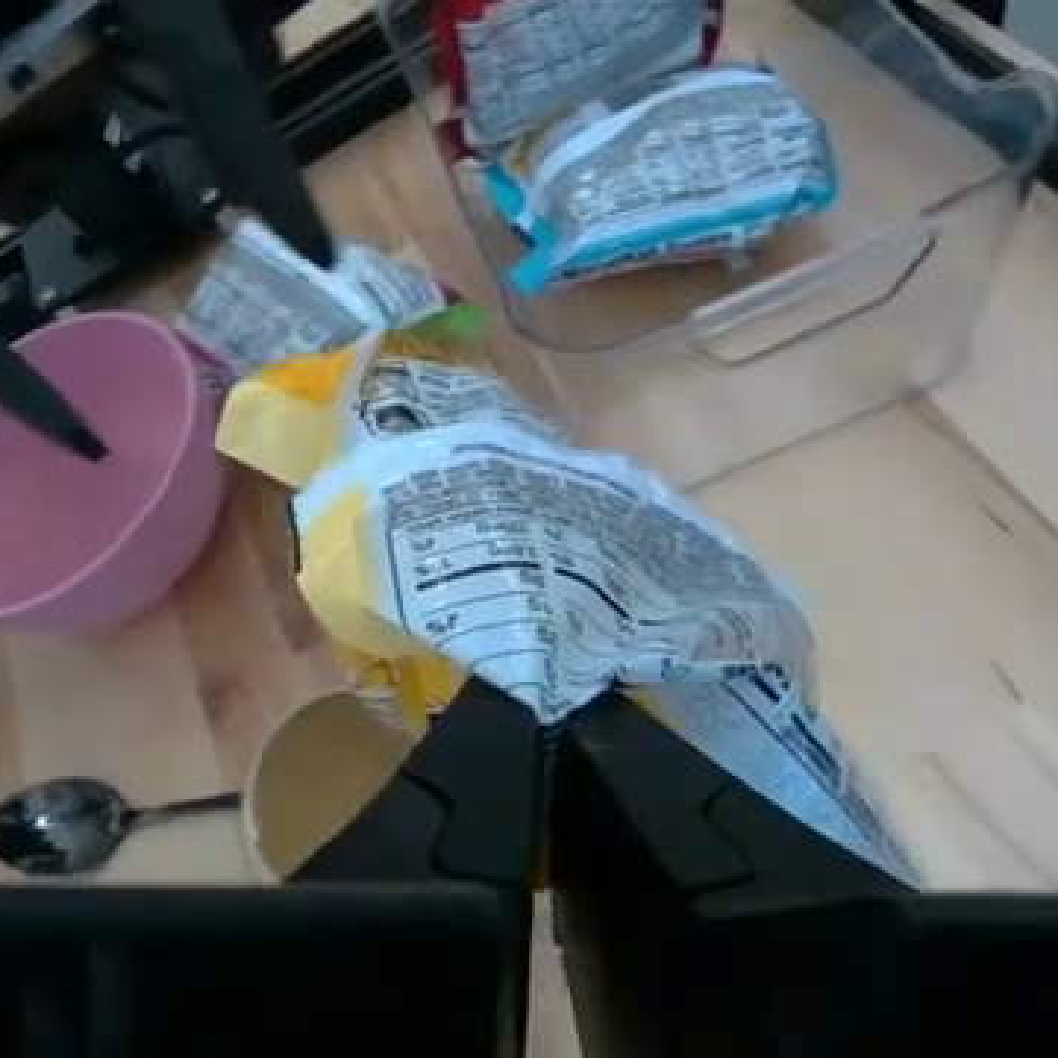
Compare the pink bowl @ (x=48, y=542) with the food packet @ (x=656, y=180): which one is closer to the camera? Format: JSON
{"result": "food packet"}
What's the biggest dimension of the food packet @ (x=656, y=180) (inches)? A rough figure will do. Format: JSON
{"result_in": 5}
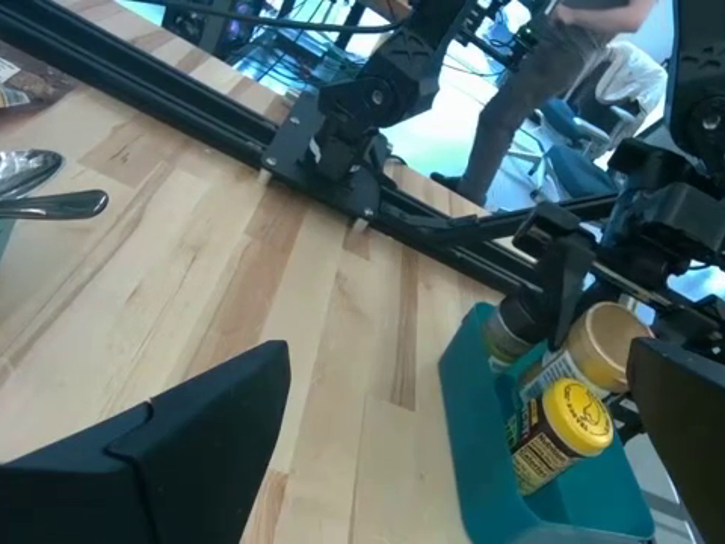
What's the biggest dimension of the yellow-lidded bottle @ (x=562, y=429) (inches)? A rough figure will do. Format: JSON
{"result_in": 3}
